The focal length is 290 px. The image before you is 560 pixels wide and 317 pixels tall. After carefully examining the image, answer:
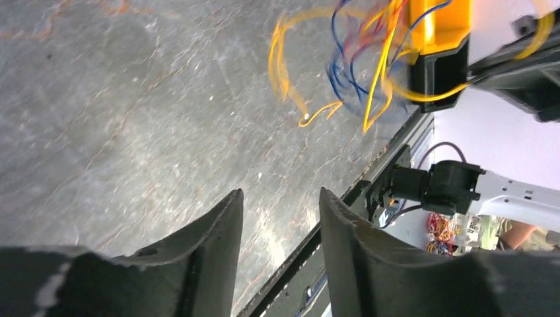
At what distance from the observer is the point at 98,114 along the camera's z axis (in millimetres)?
183

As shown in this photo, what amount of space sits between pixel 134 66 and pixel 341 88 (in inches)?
10.90

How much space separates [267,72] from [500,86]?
196mm

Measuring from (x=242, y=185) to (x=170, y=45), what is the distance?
141 mm

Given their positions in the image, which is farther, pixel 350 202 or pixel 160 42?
pixel 350 202

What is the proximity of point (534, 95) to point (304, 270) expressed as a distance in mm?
313

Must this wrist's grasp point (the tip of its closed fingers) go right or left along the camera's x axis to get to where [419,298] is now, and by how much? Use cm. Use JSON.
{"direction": "right", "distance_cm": 2.5}

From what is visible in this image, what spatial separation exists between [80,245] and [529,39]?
292mm

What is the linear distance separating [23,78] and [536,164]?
91.0 centimetres

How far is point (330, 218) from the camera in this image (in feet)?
0.37

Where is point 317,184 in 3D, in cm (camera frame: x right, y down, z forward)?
(4.5, 3.5, 38.7)

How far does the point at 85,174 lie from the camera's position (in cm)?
18.2

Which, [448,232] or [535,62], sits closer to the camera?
[535,62]

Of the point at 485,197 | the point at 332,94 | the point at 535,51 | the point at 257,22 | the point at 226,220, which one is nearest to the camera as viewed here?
the point at 226,220

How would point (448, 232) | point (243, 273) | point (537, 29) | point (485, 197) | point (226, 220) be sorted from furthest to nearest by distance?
point (448, 232) > point (485, 197) > point (243, 273) > point (537, 29) > point (226, 220)

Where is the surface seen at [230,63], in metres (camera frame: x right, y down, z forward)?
(-0.048, -0.086, 0.255)

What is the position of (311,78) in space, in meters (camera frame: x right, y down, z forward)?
(0.033, -0.097, 0.346)

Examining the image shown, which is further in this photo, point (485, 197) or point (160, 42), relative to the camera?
point (485, 197)

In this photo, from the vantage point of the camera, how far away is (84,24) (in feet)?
0.56

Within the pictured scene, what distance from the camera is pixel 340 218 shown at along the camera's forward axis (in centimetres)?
10.0

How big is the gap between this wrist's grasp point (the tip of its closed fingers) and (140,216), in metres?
0.12

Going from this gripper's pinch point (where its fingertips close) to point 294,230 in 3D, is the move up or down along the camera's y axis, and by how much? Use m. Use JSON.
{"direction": "down", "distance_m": 0.072}

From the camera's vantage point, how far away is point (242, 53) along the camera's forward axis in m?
0.26

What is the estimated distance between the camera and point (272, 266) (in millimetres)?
337

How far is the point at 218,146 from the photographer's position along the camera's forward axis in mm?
257

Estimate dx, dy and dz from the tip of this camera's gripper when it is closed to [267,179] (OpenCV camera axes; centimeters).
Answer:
(-1.7, 0.4, 16.2)

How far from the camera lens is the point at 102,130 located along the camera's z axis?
18.6cm
